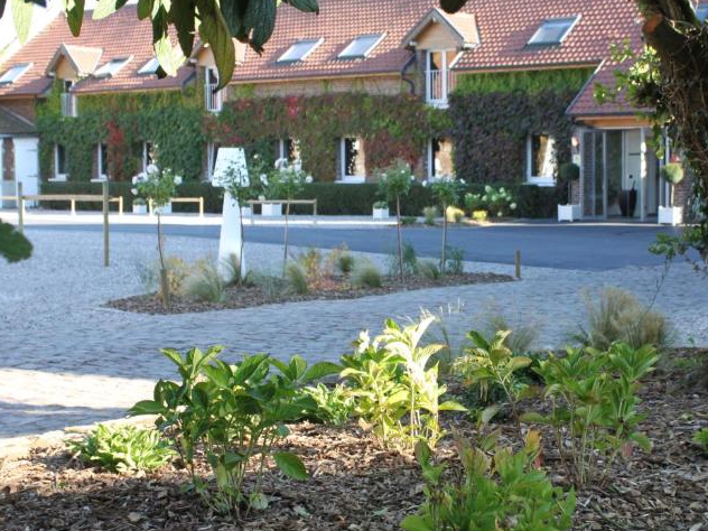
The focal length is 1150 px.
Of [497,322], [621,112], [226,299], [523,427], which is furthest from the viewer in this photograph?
[621,112]

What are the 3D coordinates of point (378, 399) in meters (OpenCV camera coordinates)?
(0.10, 0.57, 4.89)

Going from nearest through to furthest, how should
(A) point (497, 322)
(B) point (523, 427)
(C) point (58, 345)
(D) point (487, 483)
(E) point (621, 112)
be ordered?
(D) point (487, 483) → (B) point (523, 427) → (A) point (497, 322) → (C) point (58, 345) → (E) point (621, 112)

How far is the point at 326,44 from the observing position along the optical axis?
37.0 meters

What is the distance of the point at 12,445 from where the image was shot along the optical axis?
5.56 m

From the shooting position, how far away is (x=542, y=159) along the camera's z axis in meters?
31.6

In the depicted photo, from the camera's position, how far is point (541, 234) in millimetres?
24226

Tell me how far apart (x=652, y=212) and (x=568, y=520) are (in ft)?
90.9

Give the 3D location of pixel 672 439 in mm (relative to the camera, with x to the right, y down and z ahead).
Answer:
(1411, 772, 5030)

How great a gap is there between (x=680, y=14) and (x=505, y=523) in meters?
3.92

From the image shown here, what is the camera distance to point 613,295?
8.39 meters

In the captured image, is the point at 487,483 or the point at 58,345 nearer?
the point at 487,483

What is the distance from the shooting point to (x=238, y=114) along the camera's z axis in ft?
126

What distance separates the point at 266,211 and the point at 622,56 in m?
29.2

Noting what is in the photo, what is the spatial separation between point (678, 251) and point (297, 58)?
3103 centimetres

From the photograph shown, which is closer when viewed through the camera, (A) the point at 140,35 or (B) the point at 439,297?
(B) the point at 439,297

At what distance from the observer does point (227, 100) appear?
38.8m

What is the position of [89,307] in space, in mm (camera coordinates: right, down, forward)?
(-2868, 456, 12696)

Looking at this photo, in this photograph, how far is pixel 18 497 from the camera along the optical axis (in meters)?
4.38

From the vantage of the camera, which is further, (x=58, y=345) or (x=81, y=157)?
(x=81, y=157)

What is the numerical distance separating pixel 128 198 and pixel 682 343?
33.6 metres

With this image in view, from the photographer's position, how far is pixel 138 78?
4055 centimetres

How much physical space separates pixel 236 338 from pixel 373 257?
8.86 meters
